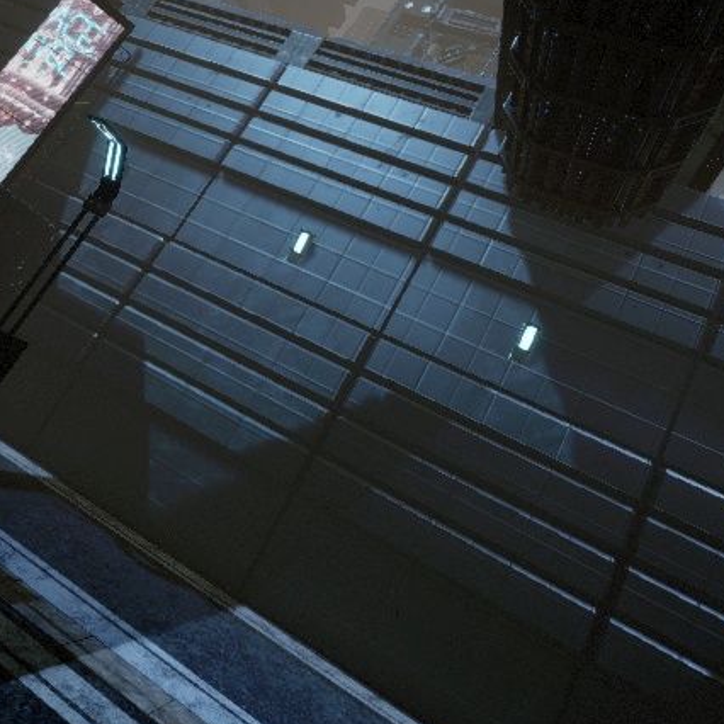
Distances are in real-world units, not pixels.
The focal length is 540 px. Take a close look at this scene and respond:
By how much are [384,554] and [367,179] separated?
27.8 feet

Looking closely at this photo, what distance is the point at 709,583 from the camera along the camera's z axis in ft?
31.0

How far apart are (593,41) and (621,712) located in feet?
34.9

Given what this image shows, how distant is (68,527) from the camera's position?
9.65 metres

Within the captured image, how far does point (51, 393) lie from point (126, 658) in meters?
8.16

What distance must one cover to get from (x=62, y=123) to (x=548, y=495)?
1624cm

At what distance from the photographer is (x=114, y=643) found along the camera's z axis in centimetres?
682

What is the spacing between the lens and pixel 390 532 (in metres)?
10.6

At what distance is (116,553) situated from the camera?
970 centimetres

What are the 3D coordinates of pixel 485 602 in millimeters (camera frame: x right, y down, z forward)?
(2223, 4315, 10020)

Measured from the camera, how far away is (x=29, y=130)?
51.2ft

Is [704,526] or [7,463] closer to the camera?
[704,526]

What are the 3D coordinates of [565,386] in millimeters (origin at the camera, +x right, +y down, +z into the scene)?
(4117, 483, 11025)

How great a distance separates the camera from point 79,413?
1261 cm

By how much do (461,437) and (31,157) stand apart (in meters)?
13.5

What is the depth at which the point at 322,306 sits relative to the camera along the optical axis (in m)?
12.5

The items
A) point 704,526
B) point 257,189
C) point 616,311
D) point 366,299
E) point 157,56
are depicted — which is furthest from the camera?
point 157,56

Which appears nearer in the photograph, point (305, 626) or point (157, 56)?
point (305, 626)

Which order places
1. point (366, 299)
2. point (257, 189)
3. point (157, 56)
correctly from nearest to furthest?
point (366, 299), point (257, 189), point (157, 56)

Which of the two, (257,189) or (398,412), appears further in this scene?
(257,189)

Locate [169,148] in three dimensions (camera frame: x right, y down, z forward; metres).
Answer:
(-5.20, -5.76, 14.43)

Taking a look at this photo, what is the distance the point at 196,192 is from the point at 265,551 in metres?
8.99

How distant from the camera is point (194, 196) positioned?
45.8 feet
